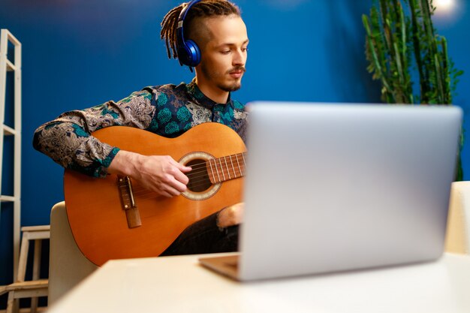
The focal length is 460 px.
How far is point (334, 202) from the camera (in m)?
0.545
